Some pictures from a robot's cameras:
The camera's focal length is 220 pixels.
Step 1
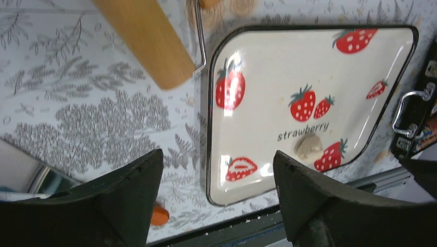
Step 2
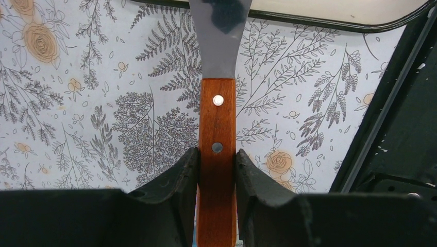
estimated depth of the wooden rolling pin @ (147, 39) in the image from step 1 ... 0.168 m
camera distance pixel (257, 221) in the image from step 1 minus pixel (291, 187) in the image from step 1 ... 0.345 m
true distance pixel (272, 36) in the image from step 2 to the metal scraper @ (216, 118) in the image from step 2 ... 0.107 m
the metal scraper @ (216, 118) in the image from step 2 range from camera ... 0.129 m
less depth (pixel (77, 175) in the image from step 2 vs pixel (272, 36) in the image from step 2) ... pixel (272, 36) in the image from step 2
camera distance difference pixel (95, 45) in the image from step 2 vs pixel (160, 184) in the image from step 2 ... 0.139 m
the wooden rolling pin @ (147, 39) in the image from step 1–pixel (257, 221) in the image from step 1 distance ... 0.410 m
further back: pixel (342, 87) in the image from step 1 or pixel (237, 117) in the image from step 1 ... pixel (342, 87) in the image from step 1
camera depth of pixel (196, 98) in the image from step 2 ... 0.226 m
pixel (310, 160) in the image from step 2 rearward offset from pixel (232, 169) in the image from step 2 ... 0.098 m
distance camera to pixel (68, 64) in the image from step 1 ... 0.186 m
